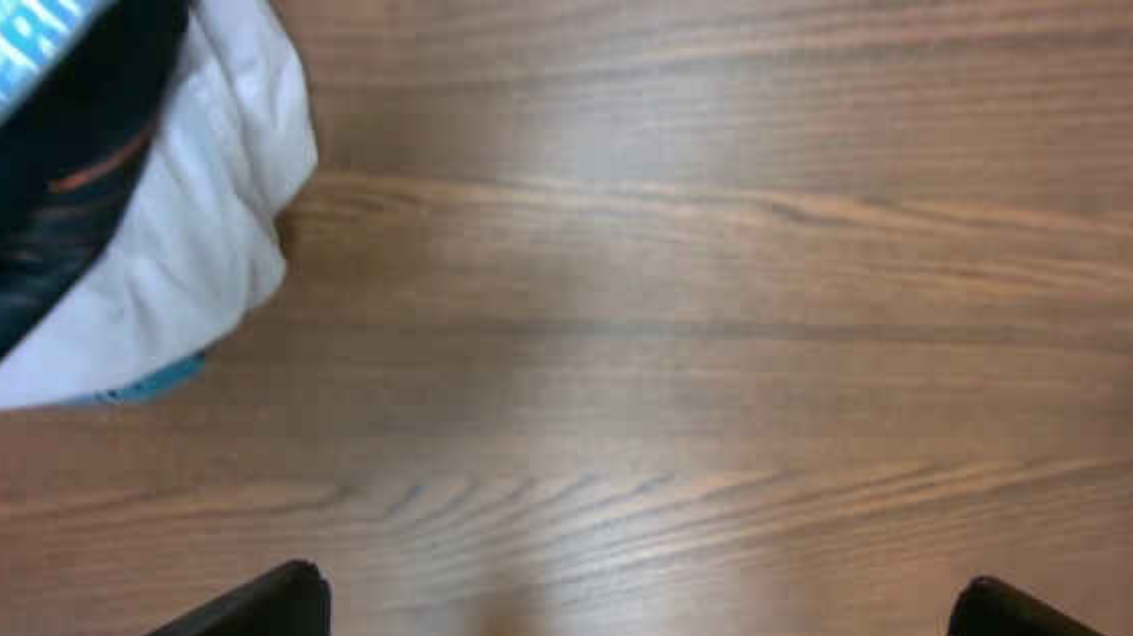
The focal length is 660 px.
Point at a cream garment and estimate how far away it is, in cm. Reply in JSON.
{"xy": [189, 266], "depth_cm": 26.3}
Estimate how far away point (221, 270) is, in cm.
27.1
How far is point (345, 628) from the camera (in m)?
0.38
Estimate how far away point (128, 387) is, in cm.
29.4
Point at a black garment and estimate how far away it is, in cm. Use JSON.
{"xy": [71, 140], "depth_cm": 21.2}
